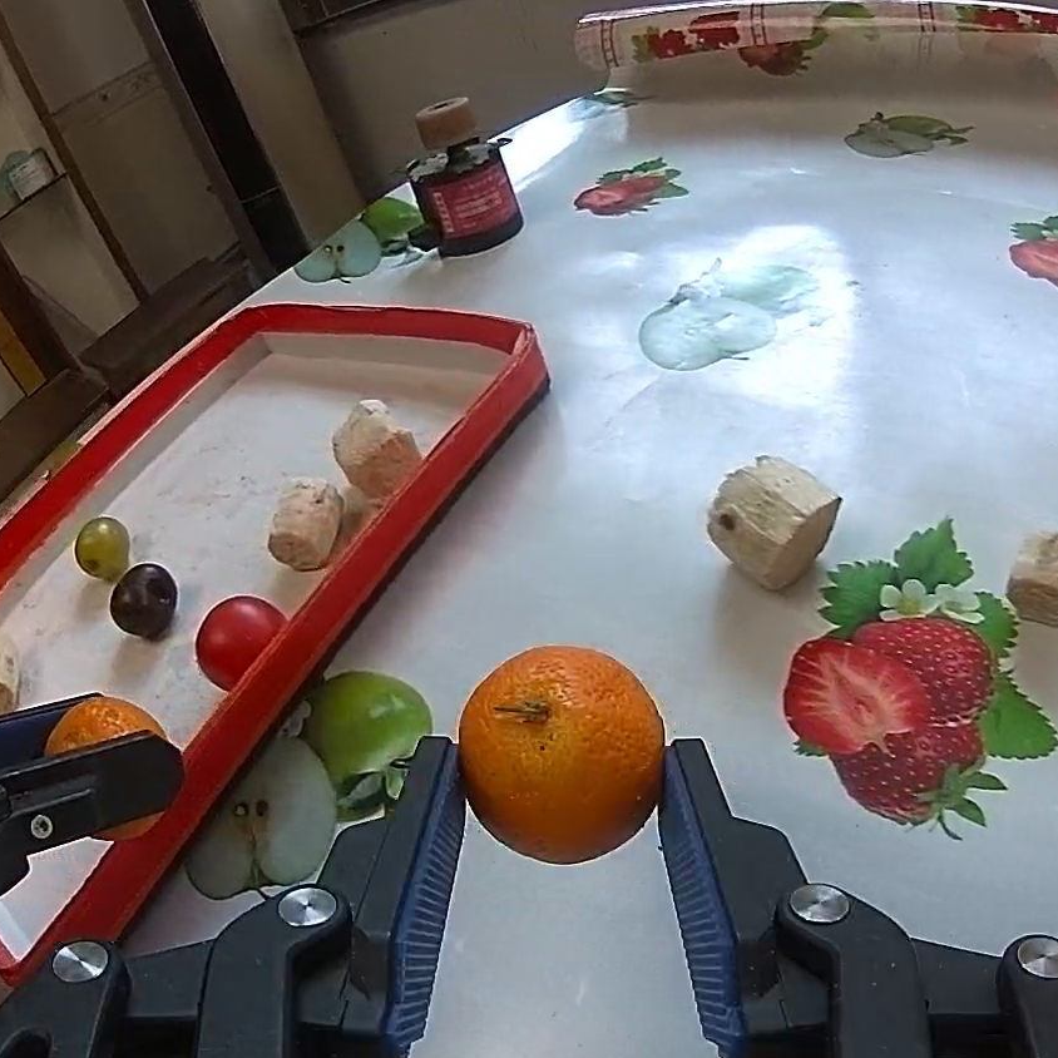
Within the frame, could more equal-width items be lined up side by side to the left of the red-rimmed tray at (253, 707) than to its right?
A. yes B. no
B
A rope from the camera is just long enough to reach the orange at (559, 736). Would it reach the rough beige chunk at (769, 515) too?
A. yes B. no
B
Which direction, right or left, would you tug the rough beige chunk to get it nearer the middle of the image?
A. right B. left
B
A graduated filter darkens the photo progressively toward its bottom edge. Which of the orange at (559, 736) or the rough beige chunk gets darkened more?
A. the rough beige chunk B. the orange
B
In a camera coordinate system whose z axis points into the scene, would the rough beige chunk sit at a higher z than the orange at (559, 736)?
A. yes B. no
A
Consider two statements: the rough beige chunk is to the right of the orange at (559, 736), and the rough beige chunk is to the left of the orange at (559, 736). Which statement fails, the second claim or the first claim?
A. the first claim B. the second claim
B
